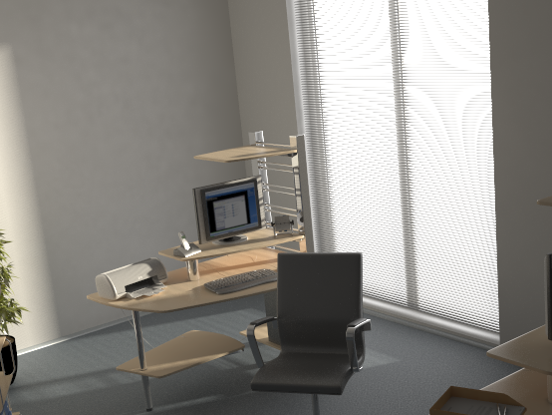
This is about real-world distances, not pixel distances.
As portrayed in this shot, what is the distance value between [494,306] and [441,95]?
1500mm

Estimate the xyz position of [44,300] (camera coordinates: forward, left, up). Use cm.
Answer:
(691, 181, -73)

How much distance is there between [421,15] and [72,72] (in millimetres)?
2695

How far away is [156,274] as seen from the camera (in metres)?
5.68

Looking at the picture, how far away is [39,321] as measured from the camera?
22.6 ft

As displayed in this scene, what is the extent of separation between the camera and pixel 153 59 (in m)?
7.26

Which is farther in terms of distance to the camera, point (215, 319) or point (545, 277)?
point (215, 319)

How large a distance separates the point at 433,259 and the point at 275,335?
1.28 m

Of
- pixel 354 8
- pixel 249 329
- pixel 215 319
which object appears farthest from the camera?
pixel 215 319

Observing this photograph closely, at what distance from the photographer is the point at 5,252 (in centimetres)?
615

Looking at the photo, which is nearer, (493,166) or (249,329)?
(249,329)

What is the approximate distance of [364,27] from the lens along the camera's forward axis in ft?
21.7

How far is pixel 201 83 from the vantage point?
7.55 meters

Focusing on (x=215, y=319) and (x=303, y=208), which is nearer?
(x=303, y=208)

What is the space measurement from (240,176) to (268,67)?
42.0 inches

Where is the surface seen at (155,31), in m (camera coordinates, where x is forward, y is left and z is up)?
(7.24, 0.97, 1.42)

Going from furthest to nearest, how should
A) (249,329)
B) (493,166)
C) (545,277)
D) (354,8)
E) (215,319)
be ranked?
(215,319) → (354,8) → (493,166) → (249,329) → (545,277)

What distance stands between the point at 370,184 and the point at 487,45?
1.48m

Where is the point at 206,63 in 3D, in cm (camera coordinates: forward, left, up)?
(756, 59, 122)

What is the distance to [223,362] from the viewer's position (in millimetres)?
6248

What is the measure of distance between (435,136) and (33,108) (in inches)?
118

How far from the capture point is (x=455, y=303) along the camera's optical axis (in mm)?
6267

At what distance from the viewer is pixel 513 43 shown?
536 cm
